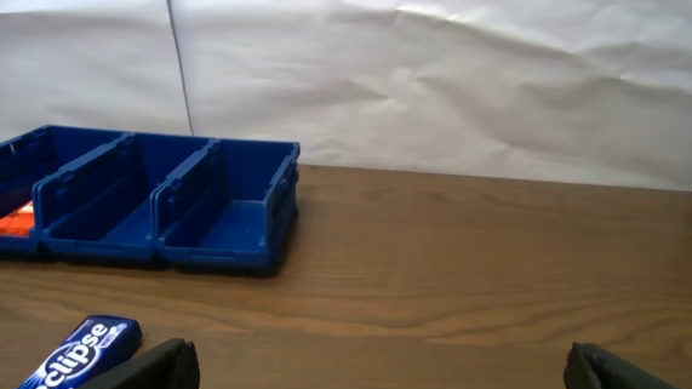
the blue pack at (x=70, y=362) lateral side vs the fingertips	left
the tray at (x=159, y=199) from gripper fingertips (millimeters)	317
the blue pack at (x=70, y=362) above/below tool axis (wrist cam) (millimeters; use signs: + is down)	112
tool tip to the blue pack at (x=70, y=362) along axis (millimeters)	91
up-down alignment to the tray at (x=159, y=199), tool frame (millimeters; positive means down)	71
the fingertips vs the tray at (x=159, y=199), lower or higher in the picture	lower
